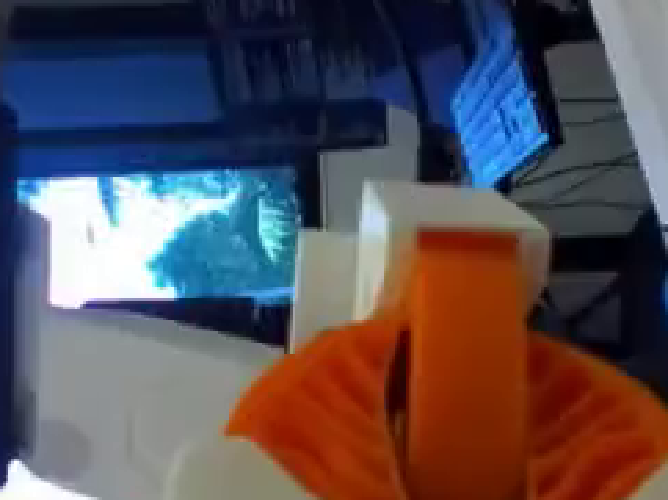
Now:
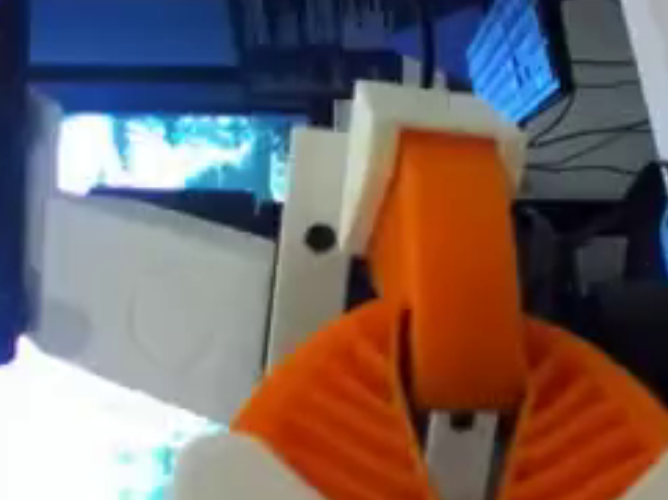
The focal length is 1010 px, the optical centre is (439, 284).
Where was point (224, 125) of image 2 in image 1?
[210, 176]
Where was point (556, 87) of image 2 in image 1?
[545, 139]
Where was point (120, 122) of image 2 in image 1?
[106, 180]
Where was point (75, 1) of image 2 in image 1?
[56, 66]
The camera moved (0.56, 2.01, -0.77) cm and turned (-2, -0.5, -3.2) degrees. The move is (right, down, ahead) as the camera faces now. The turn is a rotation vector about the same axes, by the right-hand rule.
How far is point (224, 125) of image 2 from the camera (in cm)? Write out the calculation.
Same point in image 1: (210, 176)
Lens distortion: small
Without the rotation = (210, 176) rotated by (2, 0.5, 3.2) degrees = (226, 128)
Parallax in y = 128 - 125 = 3 px, too small to triangulate
Estimated depth ≈ 238.8 cm
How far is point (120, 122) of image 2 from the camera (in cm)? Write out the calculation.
Same point in image 1: (106, 180)
Lens distortion: small
Without the rotation = (106, 180) rotated by (2, 0.5, 3.2) degrees = (122, 126)
Parallax in y = 126 - 122 = 4 px, too small to triangulate
Estimated depth ≈ 235.4 cm
